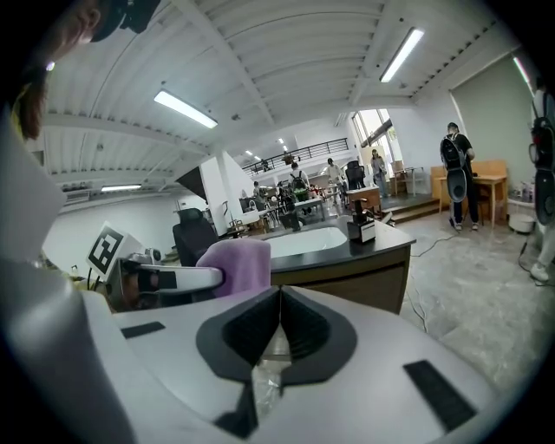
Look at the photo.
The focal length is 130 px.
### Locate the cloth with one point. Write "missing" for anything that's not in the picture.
(236, 264)

